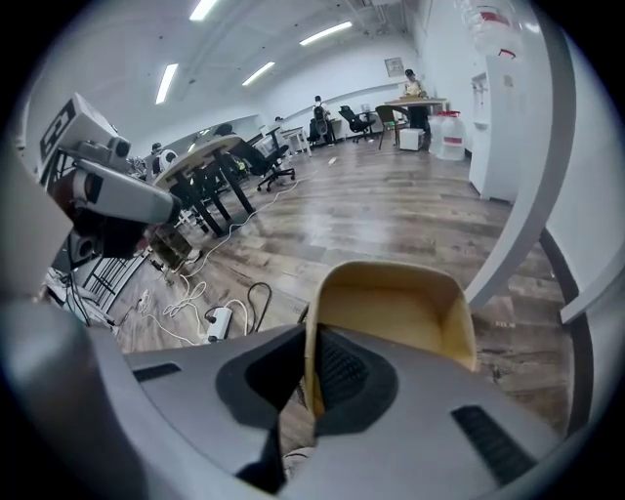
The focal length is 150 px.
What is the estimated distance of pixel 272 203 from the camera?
4.713 feet

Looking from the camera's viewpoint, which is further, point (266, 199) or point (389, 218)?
point (266, 199)

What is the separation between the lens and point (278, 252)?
31.86 inches

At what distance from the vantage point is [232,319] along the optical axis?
1.890 ft

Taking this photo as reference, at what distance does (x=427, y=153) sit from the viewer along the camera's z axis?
134.3 centimetres

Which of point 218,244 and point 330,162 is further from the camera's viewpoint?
point 330,162

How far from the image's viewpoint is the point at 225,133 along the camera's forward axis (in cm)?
122.7

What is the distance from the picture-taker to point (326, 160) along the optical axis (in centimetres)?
221.2

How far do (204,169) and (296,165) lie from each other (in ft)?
6.933

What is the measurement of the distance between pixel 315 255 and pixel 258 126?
589.8 cm

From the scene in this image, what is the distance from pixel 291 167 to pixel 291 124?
2769mm

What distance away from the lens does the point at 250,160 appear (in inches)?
61.62

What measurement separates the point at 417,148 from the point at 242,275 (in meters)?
2.355

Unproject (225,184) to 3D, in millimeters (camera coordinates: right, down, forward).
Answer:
(-2597, -1923, 3525)

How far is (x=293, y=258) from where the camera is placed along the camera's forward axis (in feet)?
2.415

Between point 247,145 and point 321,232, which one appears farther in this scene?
point 247,145

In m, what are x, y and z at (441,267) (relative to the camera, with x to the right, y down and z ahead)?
(0.457, 0.054, 0.446)
